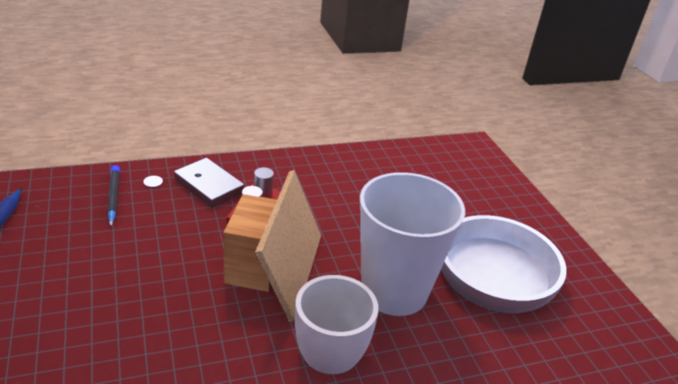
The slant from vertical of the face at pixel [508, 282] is 90 degrees.
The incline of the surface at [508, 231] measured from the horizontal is 78 degrees.
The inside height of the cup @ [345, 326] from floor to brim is 2.0 inches.
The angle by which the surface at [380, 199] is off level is 82 degrees.
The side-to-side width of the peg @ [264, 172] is 0.7 inches.
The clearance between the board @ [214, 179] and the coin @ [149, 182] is 0.5 inches.
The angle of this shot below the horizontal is 36 degrees.
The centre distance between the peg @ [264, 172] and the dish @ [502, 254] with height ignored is 9.6 inches.
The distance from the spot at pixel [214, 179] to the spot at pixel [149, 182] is 2.7 inches.
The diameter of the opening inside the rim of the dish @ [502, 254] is 4.2 inches.
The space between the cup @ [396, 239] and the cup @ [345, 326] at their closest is 0.9 inches.
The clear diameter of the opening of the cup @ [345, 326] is 2.2 inches.
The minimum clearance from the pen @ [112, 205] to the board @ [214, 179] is 2.2 inches.
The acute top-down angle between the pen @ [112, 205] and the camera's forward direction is 17 degrees.
